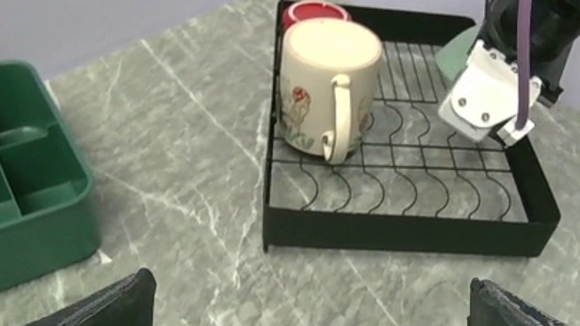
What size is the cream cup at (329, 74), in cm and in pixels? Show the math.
Physical span ~ 14.6 cm
Edges: (316, 154), (338, 19)
Apparent span = sqrt((338 - 316)**2 + (154 - 19)**2) = 137 px
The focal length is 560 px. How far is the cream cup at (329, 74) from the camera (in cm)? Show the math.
Distance = focal length * physical span / apparent span = 560 * 14.6 / 137 = 59.7 cm
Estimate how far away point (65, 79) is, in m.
0.70
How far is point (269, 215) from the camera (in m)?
0.49
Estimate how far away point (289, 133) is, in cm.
61.6
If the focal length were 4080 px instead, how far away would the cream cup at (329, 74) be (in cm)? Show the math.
Distance = focal length * physical span / apparent span = 4080 * 14.6 / 137 = 434.8 cm
